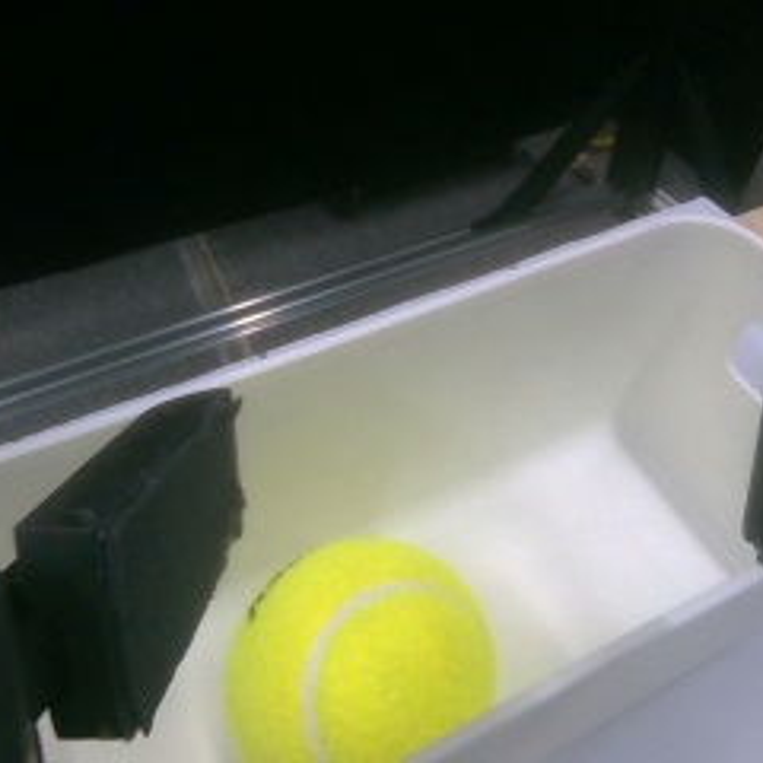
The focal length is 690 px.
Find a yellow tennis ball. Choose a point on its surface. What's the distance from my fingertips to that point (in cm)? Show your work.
Where the fingertips would meet: pixel (485, 421), depth ~ 11.2 cm
Yellow tennis ball: pixel (367, 669), depth ~ 14.6 cm
Forward = object depth - fingertip depth = 14.6 - 11.2 = 3.4 cm
Right of the fingertips ~ -2.2 cm
Down from the fingertips ~ 5.4 cm
Straight-line distance = sqrt(forward**2 + right**2 + down**2) = sqrt(3.4**2 + (-2.2)**2 + 5.4**2) = 6.7 cm
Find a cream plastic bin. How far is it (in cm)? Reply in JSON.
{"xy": [459, 303], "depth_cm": 17.8}
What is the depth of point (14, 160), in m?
0.906
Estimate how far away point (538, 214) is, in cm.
141.7
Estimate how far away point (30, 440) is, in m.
0.147
